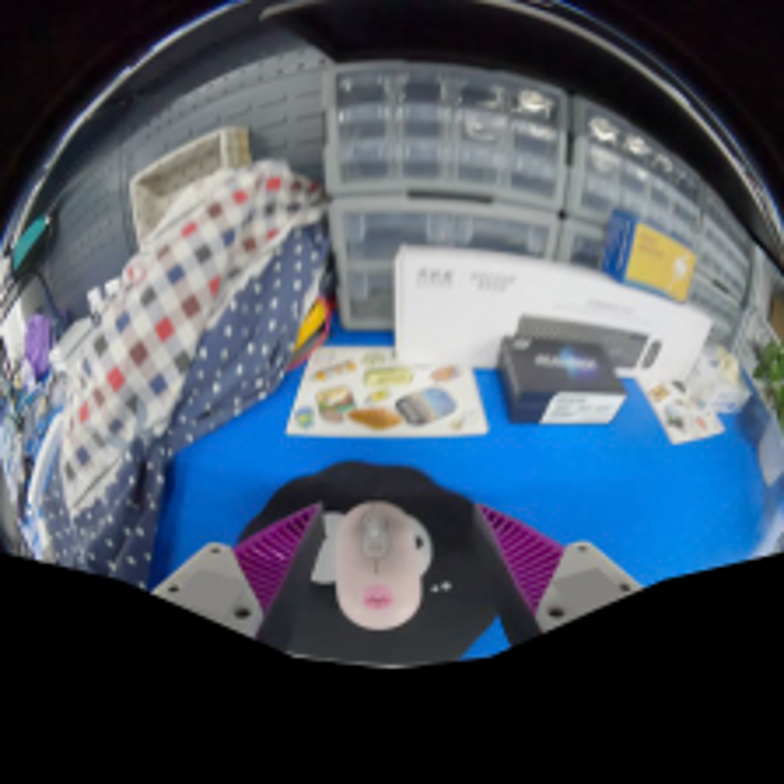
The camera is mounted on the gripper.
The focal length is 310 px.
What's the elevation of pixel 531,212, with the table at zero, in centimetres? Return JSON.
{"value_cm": 19.5}
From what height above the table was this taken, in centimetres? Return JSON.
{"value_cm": 24.9}
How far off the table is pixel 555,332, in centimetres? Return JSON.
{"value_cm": 6.5}
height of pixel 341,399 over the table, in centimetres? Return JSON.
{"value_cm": 0.0}
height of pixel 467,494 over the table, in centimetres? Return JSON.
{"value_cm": 0.0}
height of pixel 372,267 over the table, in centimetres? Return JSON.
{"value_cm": 10.6}
